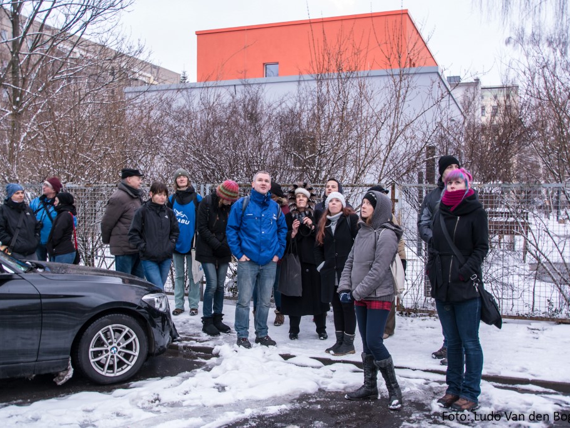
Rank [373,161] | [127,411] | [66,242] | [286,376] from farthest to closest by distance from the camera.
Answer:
[373,161]
[66,242]
[286,376]
[127,411]

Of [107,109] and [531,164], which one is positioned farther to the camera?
[107,109]

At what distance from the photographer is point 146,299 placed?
17.9 feet

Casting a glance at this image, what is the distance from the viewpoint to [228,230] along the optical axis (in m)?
6.26

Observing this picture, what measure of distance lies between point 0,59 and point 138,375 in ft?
53.3

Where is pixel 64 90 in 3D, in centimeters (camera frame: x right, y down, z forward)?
(-645, -361, 1558)

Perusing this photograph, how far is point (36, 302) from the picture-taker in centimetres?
481

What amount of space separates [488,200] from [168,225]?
14.5 ft

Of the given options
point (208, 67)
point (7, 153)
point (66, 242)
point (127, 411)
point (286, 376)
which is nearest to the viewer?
point (127, 411)

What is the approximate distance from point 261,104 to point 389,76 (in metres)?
3.72

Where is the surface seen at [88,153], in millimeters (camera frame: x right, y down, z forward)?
(-4325, -1336, 11700)

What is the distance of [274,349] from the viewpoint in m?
6.22

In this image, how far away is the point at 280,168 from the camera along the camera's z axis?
952cm

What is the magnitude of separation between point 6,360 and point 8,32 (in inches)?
1009

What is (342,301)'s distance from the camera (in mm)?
4915

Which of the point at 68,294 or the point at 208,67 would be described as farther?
the point at 208,67

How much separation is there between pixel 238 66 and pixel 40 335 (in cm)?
2266

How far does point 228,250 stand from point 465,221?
3.33 meters

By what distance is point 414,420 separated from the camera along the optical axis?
4.36 meters

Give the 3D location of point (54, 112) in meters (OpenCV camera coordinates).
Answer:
(-5.52, -2.42, 12.71)

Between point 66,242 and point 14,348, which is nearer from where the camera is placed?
point 14,348

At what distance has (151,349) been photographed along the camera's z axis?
5.43m

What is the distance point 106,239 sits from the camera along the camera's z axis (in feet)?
24.3
